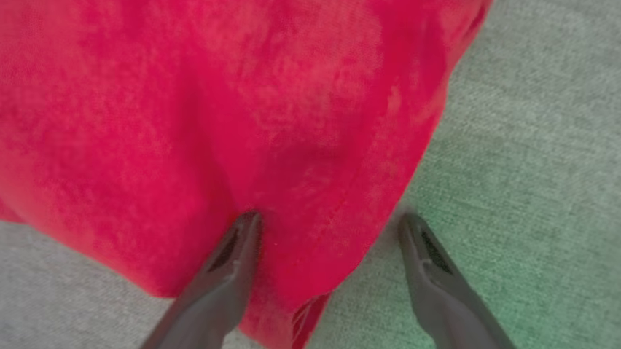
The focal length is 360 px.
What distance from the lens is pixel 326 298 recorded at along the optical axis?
3.81 inches

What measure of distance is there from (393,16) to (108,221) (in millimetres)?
93

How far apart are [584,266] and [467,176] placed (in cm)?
3.8

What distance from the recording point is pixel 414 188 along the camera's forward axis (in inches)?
3.62

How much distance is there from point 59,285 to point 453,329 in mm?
115

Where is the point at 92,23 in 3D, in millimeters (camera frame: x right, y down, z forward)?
(-60, -41, 100)

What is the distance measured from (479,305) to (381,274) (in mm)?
29

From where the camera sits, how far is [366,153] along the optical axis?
3.48 inches

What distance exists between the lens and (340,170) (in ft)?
0.30

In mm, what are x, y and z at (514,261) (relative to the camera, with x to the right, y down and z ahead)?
(53, 23, 90)

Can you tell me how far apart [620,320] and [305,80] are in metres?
0.10

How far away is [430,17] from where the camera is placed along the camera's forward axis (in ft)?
0.27

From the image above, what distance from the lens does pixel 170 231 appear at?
0.10 meters

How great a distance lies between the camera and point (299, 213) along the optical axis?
0.312 ft

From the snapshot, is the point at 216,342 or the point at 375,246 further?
the point at 375,246

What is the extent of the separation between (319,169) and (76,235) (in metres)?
0.07

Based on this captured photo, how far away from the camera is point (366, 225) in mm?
89

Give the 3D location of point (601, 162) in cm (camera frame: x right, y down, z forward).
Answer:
(7.2, -0.3, 8.5)

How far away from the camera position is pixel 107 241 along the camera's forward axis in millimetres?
101

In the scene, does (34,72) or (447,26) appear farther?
(34,72)
